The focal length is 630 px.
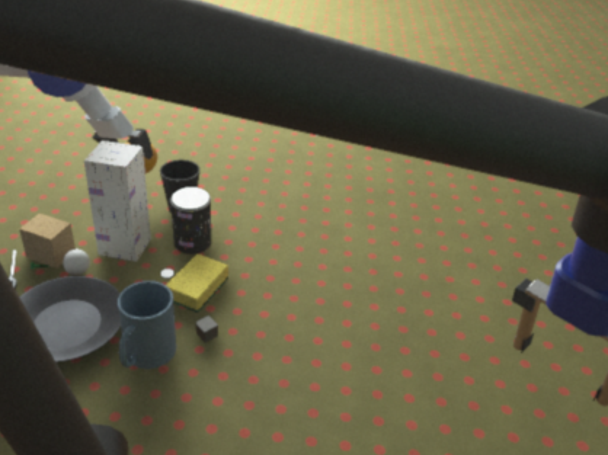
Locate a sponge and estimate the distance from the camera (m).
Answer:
(198, 282), 1.085 m

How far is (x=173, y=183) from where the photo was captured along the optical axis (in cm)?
123.0

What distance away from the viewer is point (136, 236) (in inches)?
44.89

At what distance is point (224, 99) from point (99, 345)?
0.705 m

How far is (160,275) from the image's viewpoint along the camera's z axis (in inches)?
44.92

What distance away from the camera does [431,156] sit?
1.461 ft

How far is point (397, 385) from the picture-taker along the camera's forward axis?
3.220 feet

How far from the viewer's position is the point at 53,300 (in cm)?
106.0

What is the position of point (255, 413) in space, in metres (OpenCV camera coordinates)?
(-0.073, 0.269, 0.920)

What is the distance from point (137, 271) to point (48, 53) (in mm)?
852

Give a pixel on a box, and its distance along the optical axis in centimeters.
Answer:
[47, 240], 110.0 centimeters

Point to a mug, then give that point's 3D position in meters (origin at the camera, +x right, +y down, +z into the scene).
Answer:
[146, 332], at (-0.235, 0.155, 0.921)

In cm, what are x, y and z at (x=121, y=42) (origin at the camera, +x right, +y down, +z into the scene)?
(-10.2, -10.3, 33.7)

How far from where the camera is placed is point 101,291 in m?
1.074

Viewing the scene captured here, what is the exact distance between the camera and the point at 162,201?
52.34 inches

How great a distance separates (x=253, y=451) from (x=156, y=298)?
0.912 ft

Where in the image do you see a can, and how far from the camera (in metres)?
(191, 221), 1.142 metres
